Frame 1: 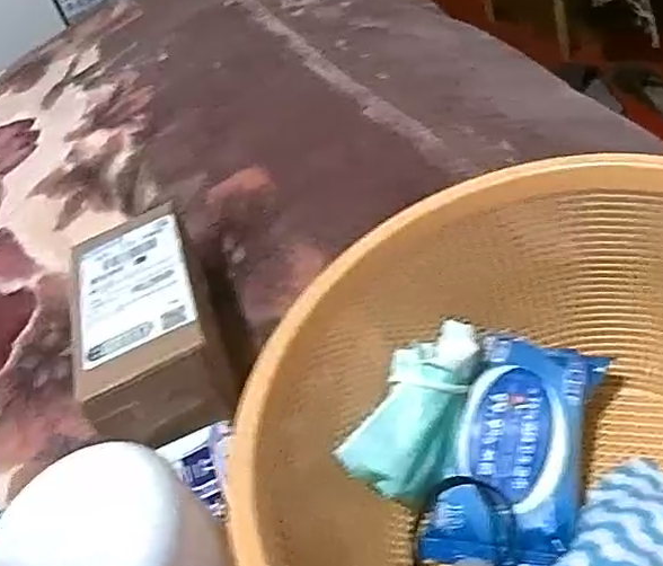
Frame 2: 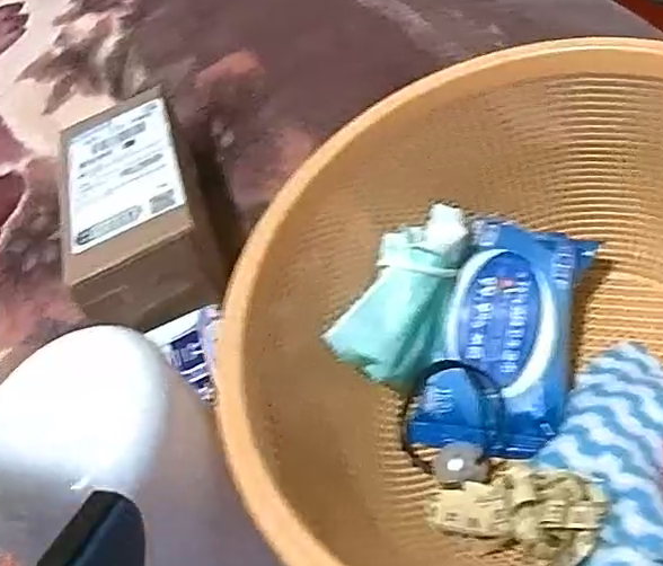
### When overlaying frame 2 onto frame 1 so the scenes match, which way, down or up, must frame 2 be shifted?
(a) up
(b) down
b

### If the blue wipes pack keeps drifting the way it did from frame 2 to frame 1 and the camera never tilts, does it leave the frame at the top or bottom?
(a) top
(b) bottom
b

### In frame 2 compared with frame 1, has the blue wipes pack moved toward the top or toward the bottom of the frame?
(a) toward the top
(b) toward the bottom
a

